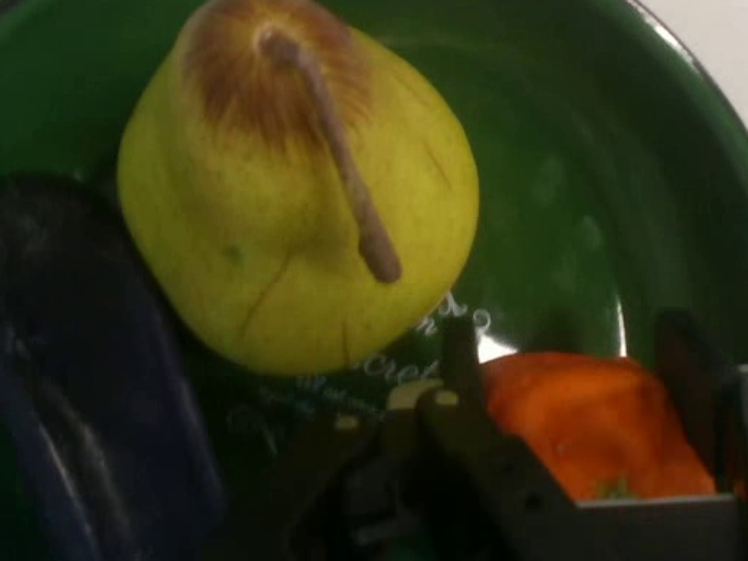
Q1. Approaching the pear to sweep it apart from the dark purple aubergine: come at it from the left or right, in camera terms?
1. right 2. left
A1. 2

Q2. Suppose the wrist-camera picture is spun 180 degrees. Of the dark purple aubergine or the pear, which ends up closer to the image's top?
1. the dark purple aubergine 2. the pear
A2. 1

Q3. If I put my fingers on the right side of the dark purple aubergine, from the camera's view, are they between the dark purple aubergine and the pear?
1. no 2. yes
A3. 2

